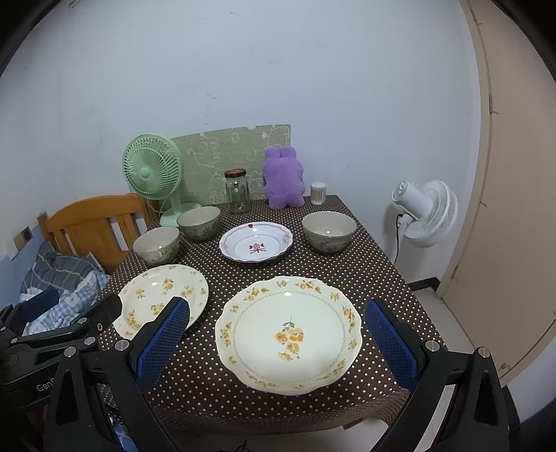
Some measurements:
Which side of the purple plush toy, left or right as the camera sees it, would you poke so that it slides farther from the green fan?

left

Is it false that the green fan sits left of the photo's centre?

no

